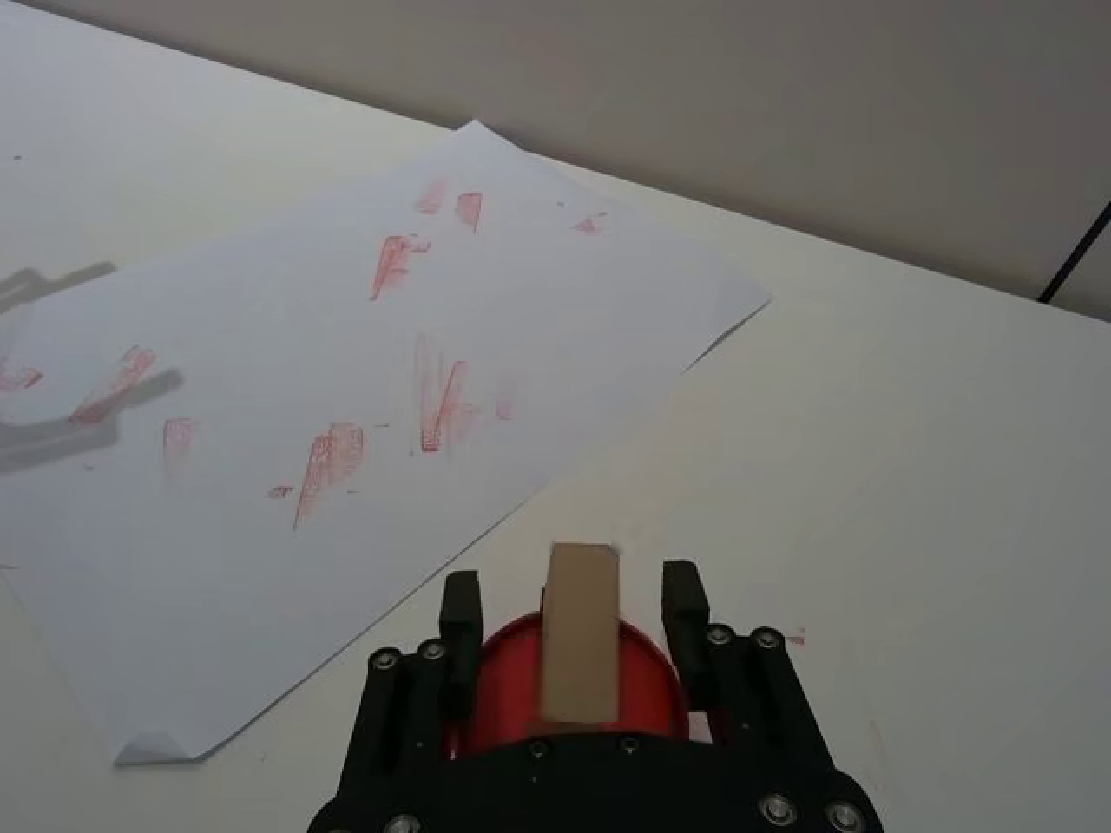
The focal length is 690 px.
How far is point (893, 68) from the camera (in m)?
0.31
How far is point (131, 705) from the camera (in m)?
0.19
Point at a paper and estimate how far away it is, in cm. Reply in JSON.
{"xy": [264, 426], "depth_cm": 25.8}
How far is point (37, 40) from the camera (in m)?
0.45
